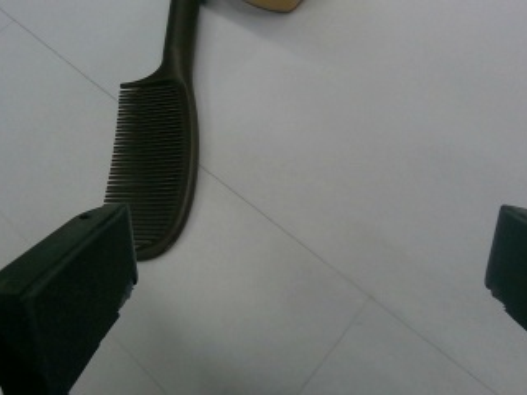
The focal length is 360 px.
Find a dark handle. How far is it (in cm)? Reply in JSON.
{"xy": [180, 35], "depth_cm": 21.9}
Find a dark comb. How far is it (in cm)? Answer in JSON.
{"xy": [152, 183], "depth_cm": 19.4}
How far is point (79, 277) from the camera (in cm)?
6.9
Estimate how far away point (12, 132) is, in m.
0.221
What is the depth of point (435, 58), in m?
0.208
